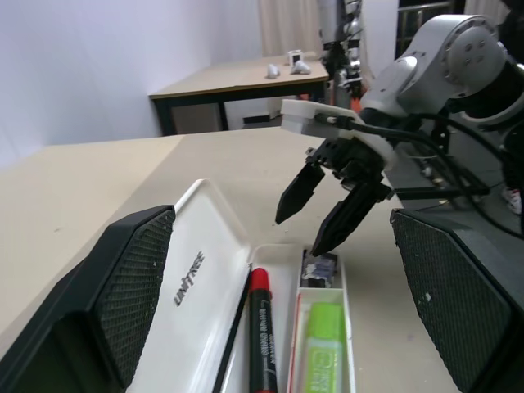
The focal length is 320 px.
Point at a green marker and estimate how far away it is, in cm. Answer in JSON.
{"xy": [322, 377], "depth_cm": 20.0}
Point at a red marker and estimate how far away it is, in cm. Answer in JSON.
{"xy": [263, 368], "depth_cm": 20.6}
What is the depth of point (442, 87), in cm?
25.8
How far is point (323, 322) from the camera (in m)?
0.237
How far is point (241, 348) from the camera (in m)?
0.233
